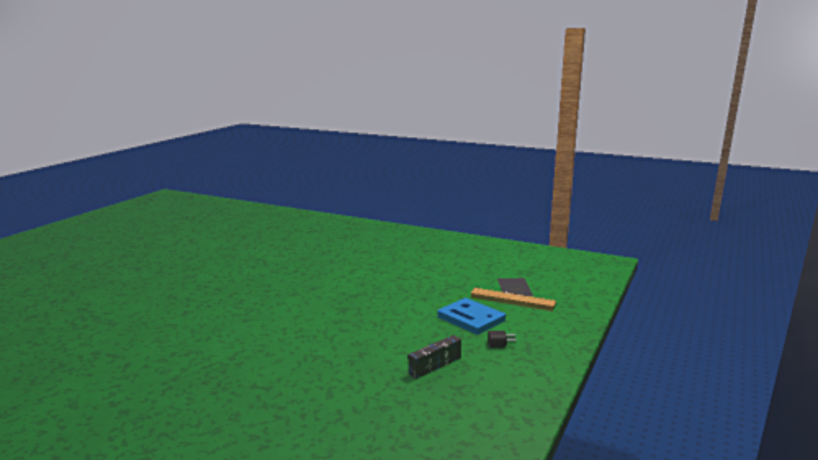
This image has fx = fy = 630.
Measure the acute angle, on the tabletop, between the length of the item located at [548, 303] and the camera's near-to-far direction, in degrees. 66
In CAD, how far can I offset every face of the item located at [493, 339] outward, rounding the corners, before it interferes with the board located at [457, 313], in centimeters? 2.4
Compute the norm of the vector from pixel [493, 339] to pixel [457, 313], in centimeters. 12.2
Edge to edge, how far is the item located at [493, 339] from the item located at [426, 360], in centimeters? 5.3
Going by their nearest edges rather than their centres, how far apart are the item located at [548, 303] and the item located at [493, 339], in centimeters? 13.3
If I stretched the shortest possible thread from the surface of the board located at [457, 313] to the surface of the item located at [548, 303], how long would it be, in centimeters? 3.0
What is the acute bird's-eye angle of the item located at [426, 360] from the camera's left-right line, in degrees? 39
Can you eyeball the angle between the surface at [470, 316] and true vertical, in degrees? 84
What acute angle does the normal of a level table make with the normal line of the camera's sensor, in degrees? 71
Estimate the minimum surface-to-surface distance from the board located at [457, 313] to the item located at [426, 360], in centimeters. 7.4
